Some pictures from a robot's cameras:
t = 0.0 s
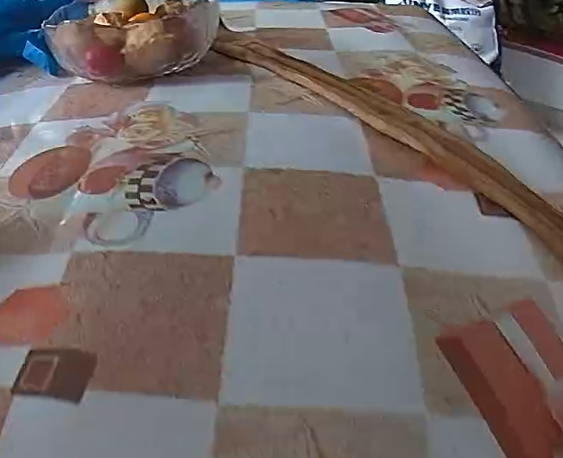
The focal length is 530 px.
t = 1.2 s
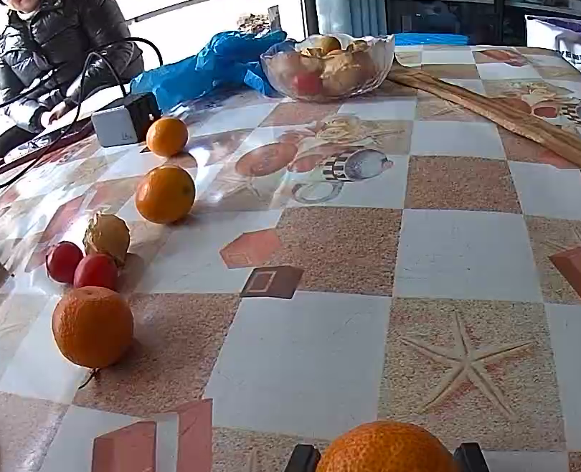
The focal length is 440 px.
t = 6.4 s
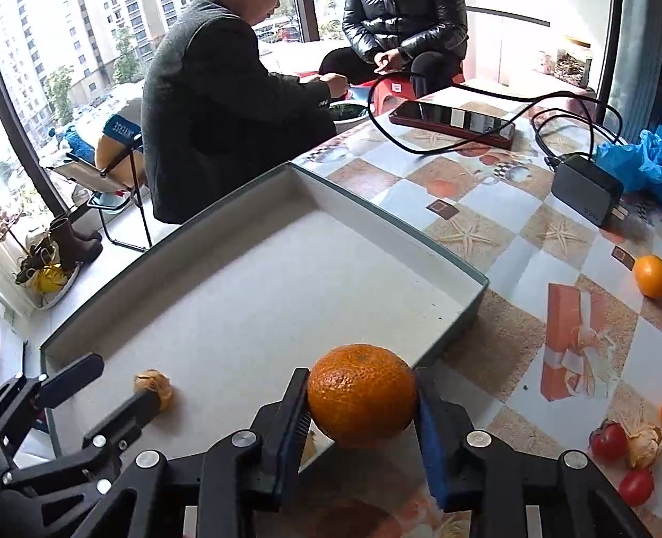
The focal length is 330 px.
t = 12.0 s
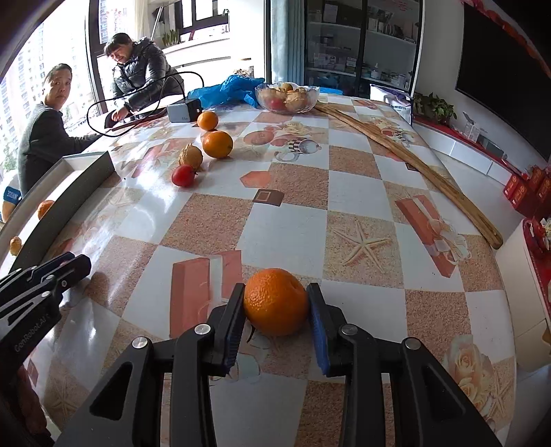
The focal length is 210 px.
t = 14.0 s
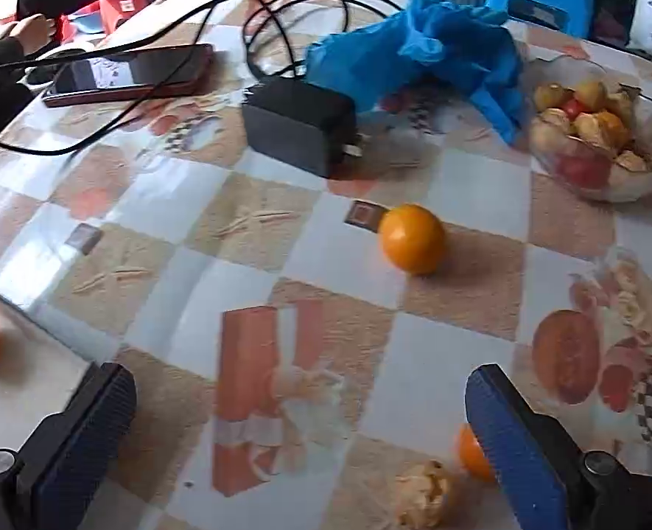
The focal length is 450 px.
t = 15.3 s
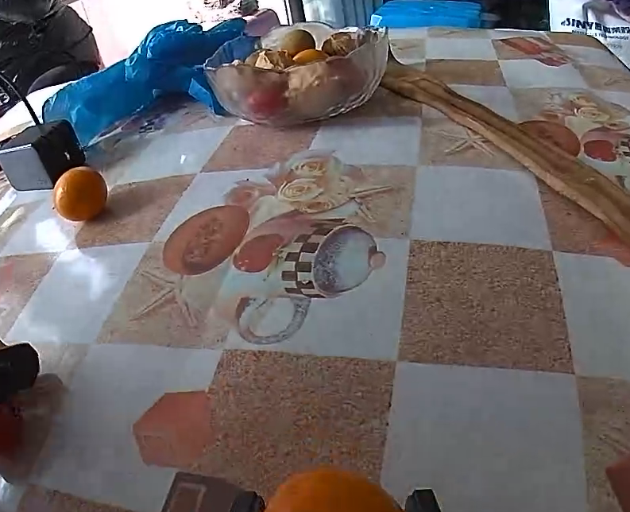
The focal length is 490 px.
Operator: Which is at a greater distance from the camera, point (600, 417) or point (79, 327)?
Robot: point (79, 327)
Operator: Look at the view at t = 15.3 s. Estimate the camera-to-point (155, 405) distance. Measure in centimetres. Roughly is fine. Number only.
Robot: 16
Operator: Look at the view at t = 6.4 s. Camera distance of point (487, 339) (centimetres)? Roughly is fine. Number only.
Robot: 18
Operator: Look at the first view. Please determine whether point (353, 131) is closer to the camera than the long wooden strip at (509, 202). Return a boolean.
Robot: false
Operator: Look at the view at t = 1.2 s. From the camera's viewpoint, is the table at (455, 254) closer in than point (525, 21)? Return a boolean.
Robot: true
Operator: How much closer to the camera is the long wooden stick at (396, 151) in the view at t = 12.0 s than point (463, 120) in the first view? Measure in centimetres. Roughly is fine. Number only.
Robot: 6
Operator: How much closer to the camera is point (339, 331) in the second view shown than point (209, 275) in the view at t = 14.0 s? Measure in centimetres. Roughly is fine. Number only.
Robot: 7
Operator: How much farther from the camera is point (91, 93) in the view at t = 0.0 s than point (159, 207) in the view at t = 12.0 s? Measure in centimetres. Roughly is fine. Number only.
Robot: 16
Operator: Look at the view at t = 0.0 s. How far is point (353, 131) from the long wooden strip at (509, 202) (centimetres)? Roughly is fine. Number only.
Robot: 9
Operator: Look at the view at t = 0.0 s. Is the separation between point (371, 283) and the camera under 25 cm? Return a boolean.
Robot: true
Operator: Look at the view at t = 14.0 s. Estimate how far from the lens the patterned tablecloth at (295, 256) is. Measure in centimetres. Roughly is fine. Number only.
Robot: 24
